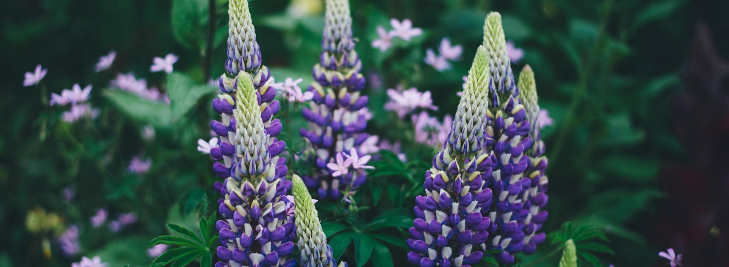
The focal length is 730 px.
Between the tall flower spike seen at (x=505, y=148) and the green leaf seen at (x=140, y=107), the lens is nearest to the tall flower spike.
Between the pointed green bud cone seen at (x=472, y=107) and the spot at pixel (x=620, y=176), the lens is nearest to the pointed green bud cone seen at (x=472, y=107).
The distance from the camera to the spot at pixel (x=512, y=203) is 76 cm.
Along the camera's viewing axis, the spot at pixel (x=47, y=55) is 137 cm out.
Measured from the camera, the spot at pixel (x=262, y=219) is 69 cm away.
